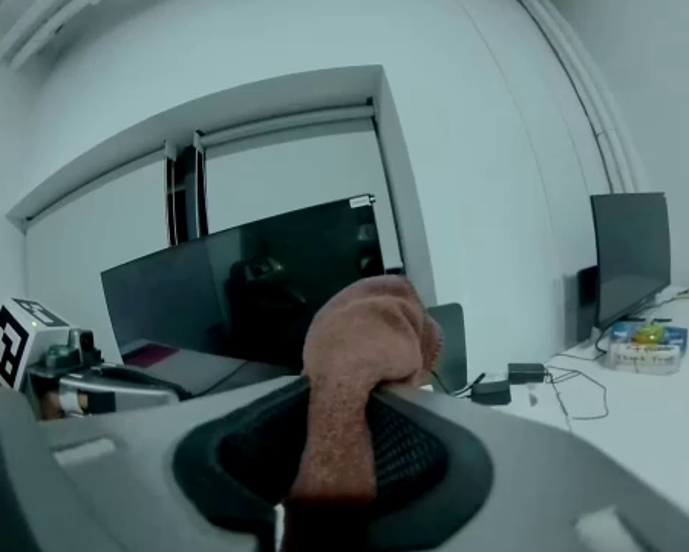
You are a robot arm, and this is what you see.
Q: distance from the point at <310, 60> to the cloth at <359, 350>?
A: Approximately 0.895 meters.
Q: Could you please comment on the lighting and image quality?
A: Dim, cool-tinted and slightly blurry, with wide-angle distortion.
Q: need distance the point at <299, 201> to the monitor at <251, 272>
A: Approximately 0.561 meters.
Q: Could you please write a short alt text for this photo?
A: A gripper holds a pinkish-brown cloth in a white room with dark monitors.
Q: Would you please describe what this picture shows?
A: A wide-angle view from a gripper shows a pinkish-brown fuzzy cloth held between its dark fingers, with a large dark monitor, a window, and a white desk with another monitor and cables behind it.
